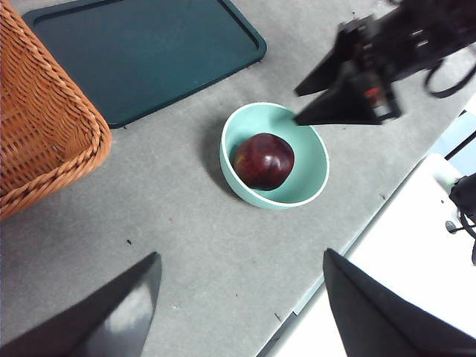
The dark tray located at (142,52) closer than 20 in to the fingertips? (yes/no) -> Yes
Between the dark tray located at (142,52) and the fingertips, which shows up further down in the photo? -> The fingertips
